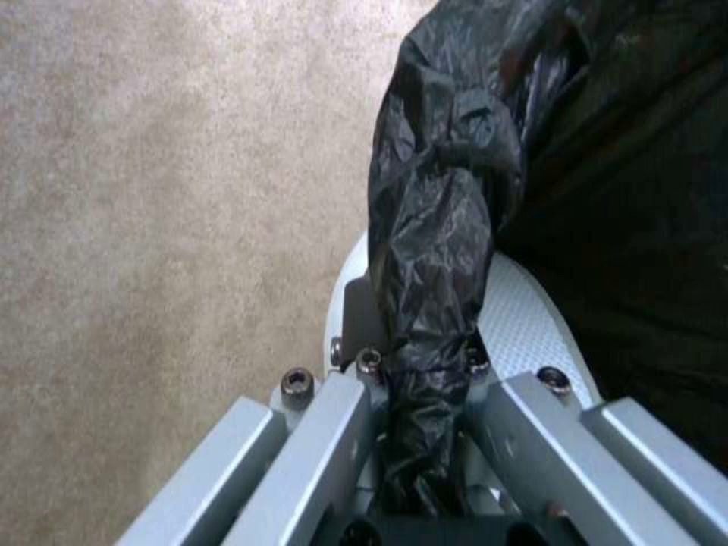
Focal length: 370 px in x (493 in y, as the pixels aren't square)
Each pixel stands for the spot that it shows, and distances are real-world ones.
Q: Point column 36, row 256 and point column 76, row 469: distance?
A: approx. 20.0 centimetres
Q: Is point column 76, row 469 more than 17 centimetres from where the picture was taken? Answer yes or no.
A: yes
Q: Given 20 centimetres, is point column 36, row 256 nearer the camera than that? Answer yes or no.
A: no
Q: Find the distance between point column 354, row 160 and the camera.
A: approx. 58.6 centimetres
